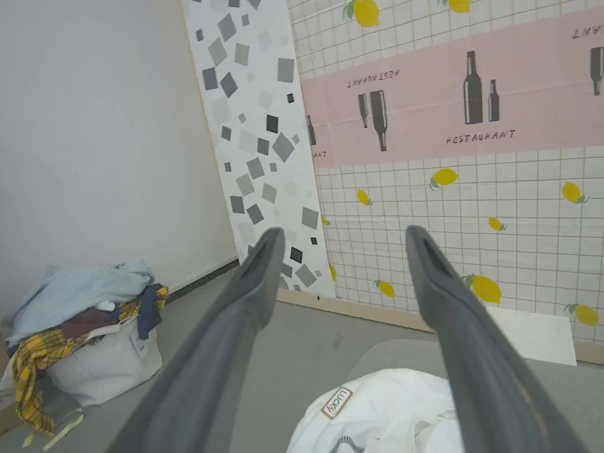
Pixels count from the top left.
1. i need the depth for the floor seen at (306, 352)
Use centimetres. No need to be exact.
115 centimetres
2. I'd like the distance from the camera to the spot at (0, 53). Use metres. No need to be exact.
1.12 metres
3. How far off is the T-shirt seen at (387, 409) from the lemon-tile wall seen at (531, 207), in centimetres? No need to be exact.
71 centimetres
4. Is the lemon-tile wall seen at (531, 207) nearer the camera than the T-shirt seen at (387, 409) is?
no
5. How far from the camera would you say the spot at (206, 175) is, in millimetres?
1813 millimetres
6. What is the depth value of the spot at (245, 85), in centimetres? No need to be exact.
119 centimetres
